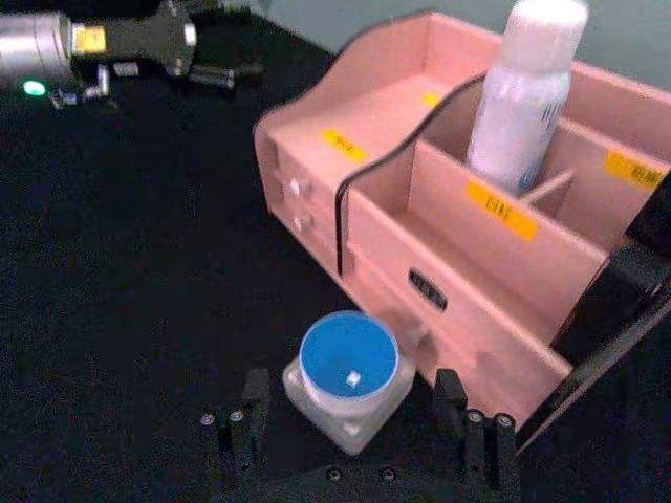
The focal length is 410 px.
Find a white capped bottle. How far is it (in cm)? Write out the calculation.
Position in the image: (520, 95)
Edge pixels: (486, 76), (565, 103)
Apparent size = sqrt((565 - 486)**2 + (103 - 76)**2) = 83 px
Actual size ~ 4.3 cm
Distance = focal length * actual size / apparent size = 410 * 4.3 / 83 = 21.2 cm
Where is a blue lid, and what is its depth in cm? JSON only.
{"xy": [348, 375], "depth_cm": 21.6}
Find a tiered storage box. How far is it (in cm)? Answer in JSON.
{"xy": [390, 125], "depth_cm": 33.3}
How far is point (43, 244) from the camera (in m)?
0.36
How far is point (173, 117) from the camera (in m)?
0.51
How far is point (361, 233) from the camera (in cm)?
27.5
